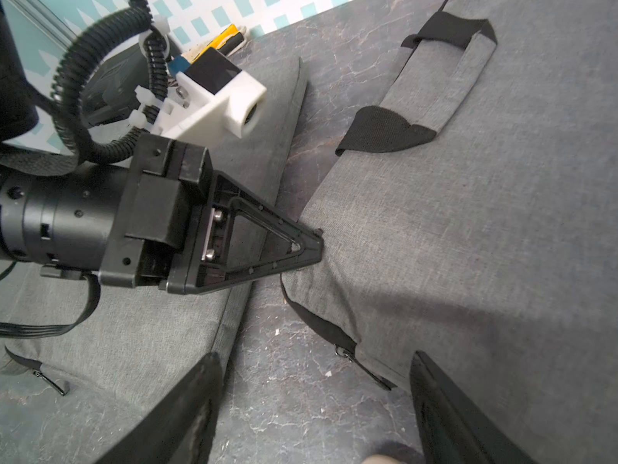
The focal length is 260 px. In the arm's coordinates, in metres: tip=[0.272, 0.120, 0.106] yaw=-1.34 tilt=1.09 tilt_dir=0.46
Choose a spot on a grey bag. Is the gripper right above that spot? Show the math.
Grey bag: at (509, 236)
Where the gripper would land: (377, 390)
Offset right in the image ≈ 0.091 m
Offset up in the image ≈ 0.068 m
Image right, in the arm's axes = (cos(yaw), sin(yaw)) = (cos(-1.34), sin(-1.34)) = (0.229, -0.973)
Image up, in the arm's axes = (-sin(yaw), cos(yaw)) = (0.973, 0.229)
Move = offset right × image right + offset up × image up = 0.091 × (0.229, -0.973) + 0.068 × (0.973, 0.229) = (0.087, -0.073) m
Target = tip + move = (0.272, 0.120) + (0.087, -0.073) = (0.359, 0.047) m
Length of the move = √(0.087² + (-0.073)²) = 0.114 m
Lined up (within 0.02 m)? 0.114 ≥ 0.02, so no
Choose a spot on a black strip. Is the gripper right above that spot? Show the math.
Black strip: at (381, 132)
Where the gripper would land: (377, 390)
Offset right in the image ≈ 0.033 m
Offset up in the image ≈ 0.164 m
Image right, in the arm's axes = (cos(yaw), sin(yaw)) = (cos(-1.34), sin(-1.34)) = (0.229, -0.973)
Image up, in the arm's axes = (-sin(yaw), cos(yaw)) = (0.973, 0.229)
Move = offset right × image right + offset up × image up = 0.033 × (0.229, -0.973) + 0.164 × (0.973, 0.229) = (0.167, 0.005) m
Target = tip + move = (0.272, 0.120) + (0.167, 0.005) = (0.439, 0.125) m
Length of the move = √(0.167² + 0.005²) = 0.167 m
Lined up (within 0.02 m)? 0.167 ≥ 0.02, so no
